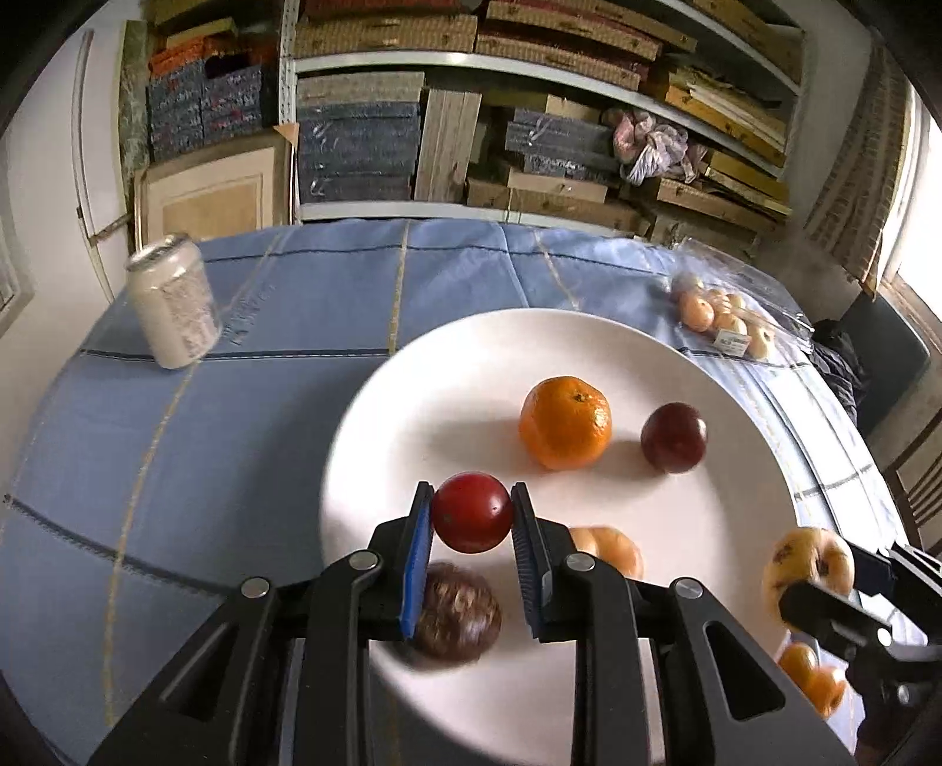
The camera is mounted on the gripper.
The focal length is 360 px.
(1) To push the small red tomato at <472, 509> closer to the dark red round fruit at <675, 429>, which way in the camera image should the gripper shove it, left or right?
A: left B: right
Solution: B
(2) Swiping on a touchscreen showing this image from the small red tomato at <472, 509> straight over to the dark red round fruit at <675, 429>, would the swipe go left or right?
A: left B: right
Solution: B
